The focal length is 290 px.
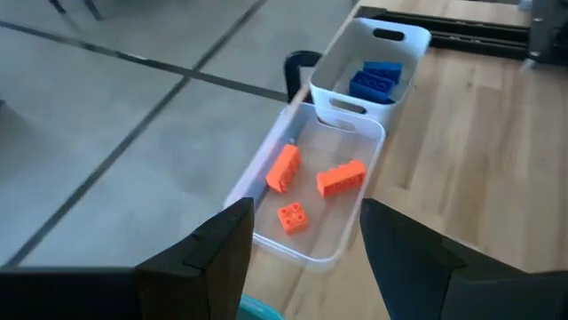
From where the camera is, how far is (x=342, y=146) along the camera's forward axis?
44.8 centimetres

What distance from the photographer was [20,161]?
5.864 feet

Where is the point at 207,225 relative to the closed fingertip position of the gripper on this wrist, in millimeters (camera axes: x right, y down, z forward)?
(-32, -2, -31)

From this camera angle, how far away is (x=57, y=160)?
5.743ft

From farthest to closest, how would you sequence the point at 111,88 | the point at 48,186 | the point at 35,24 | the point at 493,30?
1. the point at 35,24
2. the point at 111,88
3. the point at 48,186
4. the point at 493,30

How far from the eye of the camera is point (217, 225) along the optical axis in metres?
0.080

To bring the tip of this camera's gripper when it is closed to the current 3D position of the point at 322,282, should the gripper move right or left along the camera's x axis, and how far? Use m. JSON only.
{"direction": "right", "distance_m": 0.033}

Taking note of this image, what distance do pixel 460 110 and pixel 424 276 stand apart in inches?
18.74

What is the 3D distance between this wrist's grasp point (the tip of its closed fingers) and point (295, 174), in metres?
0.317

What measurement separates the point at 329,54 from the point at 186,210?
1.181 metres

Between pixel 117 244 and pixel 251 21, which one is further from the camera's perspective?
pixel 251 21

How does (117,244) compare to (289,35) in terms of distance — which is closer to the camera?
(117,244)

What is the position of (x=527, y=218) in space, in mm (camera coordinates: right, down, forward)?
(297, 68, 349)

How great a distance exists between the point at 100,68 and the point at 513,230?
2759 millimetres

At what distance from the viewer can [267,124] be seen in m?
1.693

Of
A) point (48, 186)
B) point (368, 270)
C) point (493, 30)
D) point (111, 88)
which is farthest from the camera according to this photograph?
point (111, 88)

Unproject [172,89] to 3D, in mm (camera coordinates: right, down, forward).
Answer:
(-797, -517, 2015)

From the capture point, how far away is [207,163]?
1.577 meters

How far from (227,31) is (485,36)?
2230mm

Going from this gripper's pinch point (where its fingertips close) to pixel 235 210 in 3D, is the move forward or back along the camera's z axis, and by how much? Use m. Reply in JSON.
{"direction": "back", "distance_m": 0.017}

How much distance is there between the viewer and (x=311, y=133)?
470 millimetres

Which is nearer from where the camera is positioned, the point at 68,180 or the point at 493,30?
the point at 493,30

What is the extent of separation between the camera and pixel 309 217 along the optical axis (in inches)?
15.24

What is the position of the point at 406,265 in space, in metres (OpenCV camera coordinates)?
(0.032, 0.027, 0.075)

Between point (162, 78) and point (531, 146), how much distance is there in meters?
2.191

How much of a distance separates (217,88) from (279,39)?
0.673m

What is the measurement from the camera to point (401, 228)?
0.260ft
